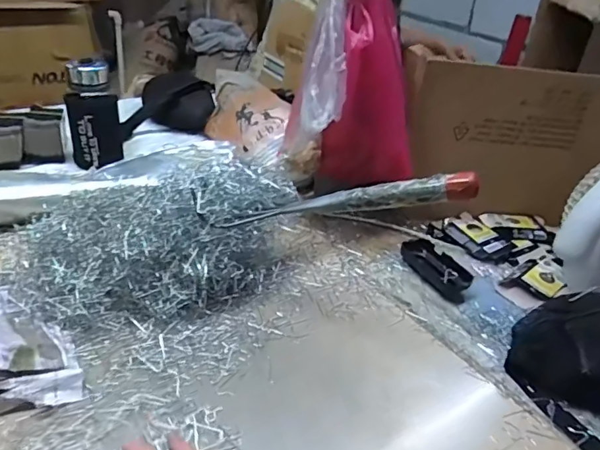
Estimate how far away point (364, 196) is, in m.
0.503
